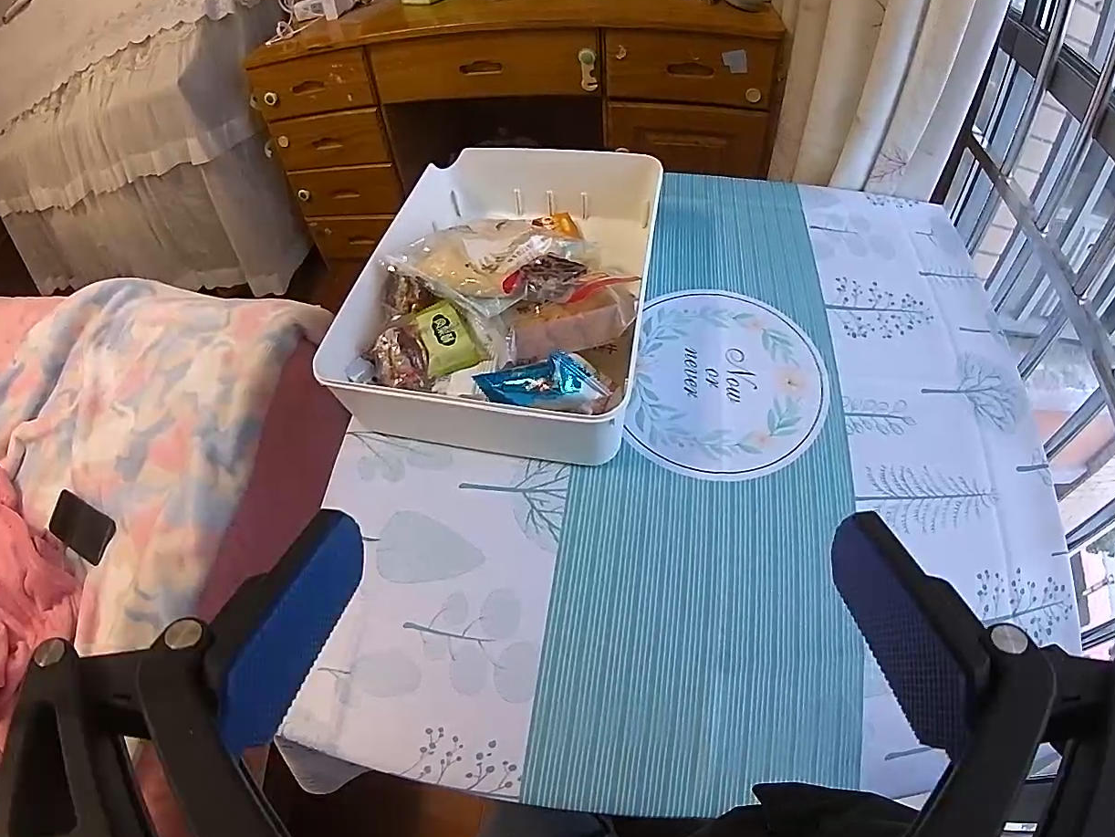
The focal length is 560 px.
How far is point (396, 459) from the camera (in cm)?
44.6
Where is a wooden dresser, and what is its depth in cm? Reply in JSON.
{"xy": [364, 98], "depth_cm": 107.3}
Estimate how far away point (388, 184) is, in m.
1.265
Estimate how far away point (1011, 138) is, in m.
0.559
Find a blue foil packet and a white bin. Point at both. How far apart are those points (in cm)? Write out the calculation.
Blue foil packet: at (561, 382), depth ≈ 34.6 cm
White bin: at (612, 193), depth ≈ 59.0 cm
Offset in the image plane ≈ 19.8 cm
Depth offset = 59.0 - 34.6 = 24.4 cm
Distance = sqrt(offset in the image plane^2 + depth offset^2) = sqrt(19.8^2 + 24.4^2) = 31.4 cm
